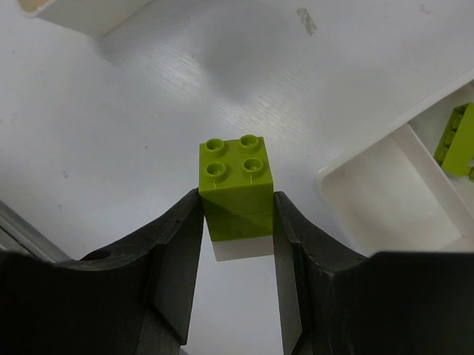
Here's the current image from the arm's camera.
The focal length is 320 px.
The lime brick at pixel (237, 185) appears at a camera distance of 13 centimetres.
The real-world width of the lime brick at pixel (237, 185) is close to 3 centimetres.
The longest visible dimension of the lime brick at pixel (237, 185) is 5 centimetres.
